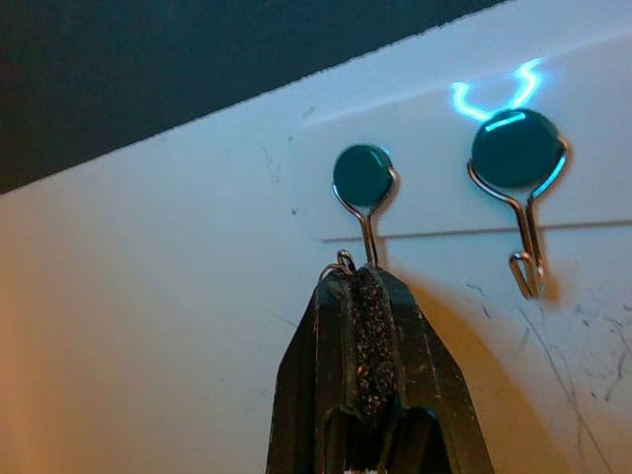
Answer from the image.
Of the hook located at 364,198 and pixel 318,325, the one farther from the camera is the hook located at 364,198.
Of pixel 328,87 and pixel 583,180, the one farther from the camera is pixel 328,87.
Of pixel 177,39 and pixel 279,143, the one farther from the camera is pixel 177,39.
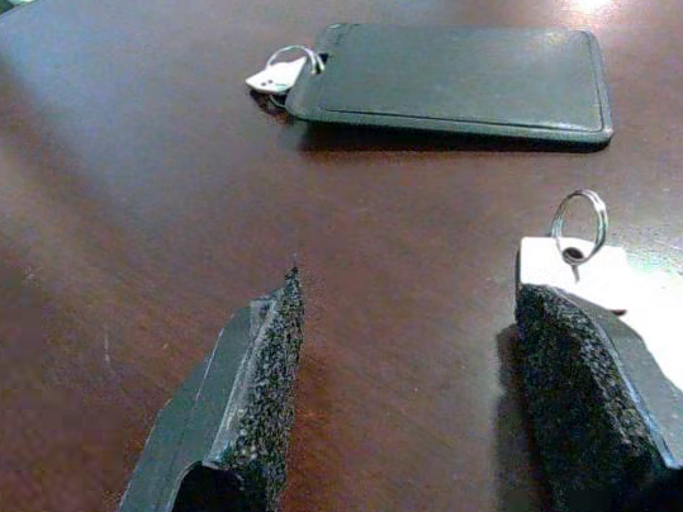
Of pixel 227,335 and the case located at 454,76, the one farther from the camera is the case located at 454,76.
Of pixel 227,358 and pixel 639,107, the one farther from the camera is pixel 639,107.
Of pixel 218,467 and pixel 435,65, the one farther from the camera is pixel 435,65.
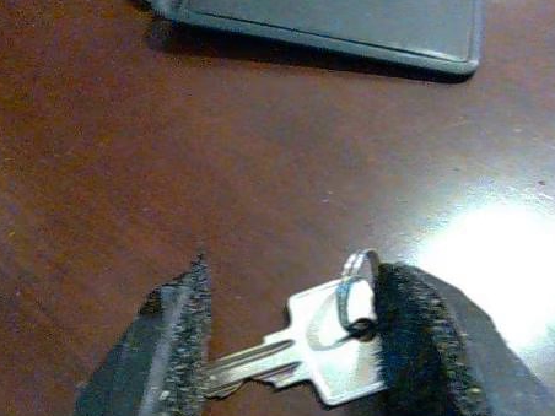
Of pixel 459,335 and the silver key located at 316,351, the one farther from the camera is the silver key located at 316,351.
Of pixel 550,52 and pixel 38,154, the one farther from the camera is pixel 550,52.
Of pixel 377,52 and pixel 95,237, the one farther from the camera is pixel 377,52.
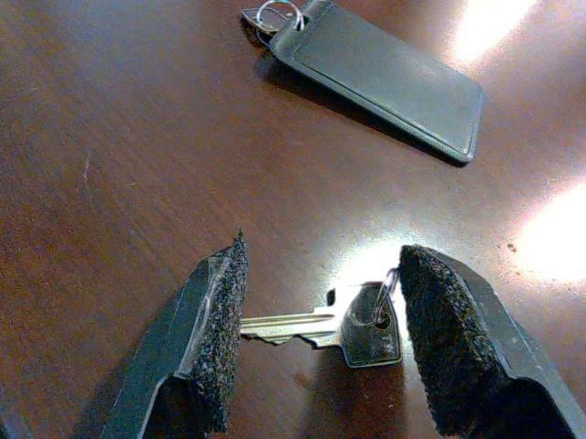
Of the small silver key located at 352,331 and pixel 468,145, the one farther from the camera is pixel 468,145.
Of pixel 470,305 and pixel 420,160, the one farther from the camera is pixel 420,160.
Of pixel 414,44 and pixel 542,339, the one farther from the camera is pixel 414,44.
